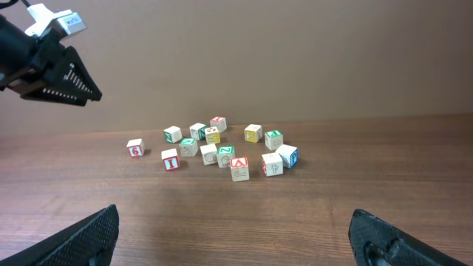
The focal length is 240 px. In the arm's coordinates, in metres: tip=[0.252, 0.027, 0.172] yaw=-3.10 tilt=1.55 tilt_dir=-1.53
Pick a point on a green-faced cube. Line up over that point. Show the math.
Green-faced cube: at (225, 154)
Going straight down, the gripper lands: below the image
Gap right in the image ≈ -0.035 m
Gap up in the image ≈ 0.324 m
Image right, in the arm's axes = (cos(yaw), sin(yaw)) = (cos(-3.10), sin(-3.10)) = (-0.999, -0.042)
Image up, in the arm's axes = (-sin(yaw), cos(yaw)) = (0.042, -0.999)
Move = gap right · image right + gap up · image up = -0.035 · (-0.999, -0.042) + 0.324 · (0.042, -0.999) = (0.049, -0.322) m
Target = tip + move = (0.252, 0.027) + (0.049, -0.322) = (0.301, -0.295) m
Distance to move = √(0.049² + (-0.322)²) = 0.326 m
Already lined up (within 0.02 m)? 0.326 ≥ 0.02, so no
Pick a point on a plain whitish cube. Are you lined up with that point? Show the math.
Plain whitish cube: at (273, 167)
Going straight down, the gripper lands: below the image
Gap right in the image ≈ 0.050 m
Gap up in the image ≈ 0.279 m
Image right, in the arm's axes = (cos(yaw), sin(yaw)) = (cos(-3.10), sin(-3.10)) = (-0.999, -0.042)
Image up, in the arm's axes = (-sin(yaw), cos(yaw)) = (0.042, -0.999)
Move = gap right · image right + gap up · image up = 0.050 · (-0.999, -0.042) + 0.279 · (0.042, -0.999) = (-0.038, -0.281) m
Target = tip + move = (0.252, 0.027) + (-0.038, -0.281) = (0.214, -0.254) m
Distance to move = √((-0.038)² + (-0.281)²) = 0.284 m
Lined up (within 0.02 m)? 0.284 ≥ 0.02, so no
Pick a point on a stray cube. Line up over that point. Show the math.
Stray cube: at (288, 151)
Going straight down, the gripper lands: below the image
Gap right in the image ≈ 0.082 m
Gap up in the image ≈ 0.308 m
Image right, in the arm's axes = (cos(yaw), sin(yaw)) = (cos(-3.10), sin(-3.10)) = (-0.999, -0.042)
Image up, in the arm's axes = (-sin(yaw), cos(yaw)) = (0.042, -0.999)
Move = gap right · image right + gap up · image up = 0.082 · (-0.999, -0.042) + 0.308 · (0.042, -0.999) = (-0.069, -0.311) m
Target = tip + move = (0.252, 0.027) + (-0.069, -0.311) = (0.183, -0.284) m
Distance to move = √((-0.069)² + (-0.311)²) = 0.319 m
Already lined up (within 0.02 m)? 0.319 ≥ 0.02, so no
